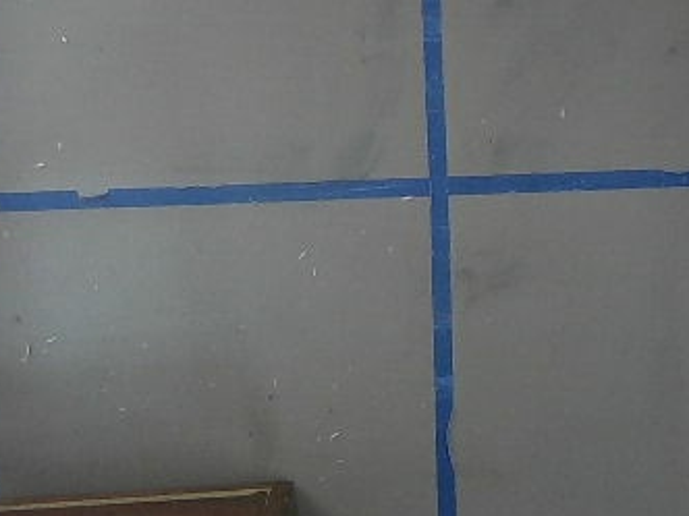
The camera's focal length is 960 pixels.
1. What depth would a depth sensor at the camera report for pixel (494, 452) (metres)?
0.519 m
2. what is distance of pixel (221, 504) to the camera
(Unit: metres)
0.501 m
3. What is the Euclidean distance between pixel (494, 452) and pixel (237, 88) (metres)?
0.238 m
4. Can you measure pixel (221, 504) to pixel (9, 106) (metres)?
0.235 m
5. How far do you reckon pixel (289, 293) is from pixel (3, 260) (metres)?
0.153 m
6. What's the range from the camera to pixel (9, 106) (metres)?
0.510 m
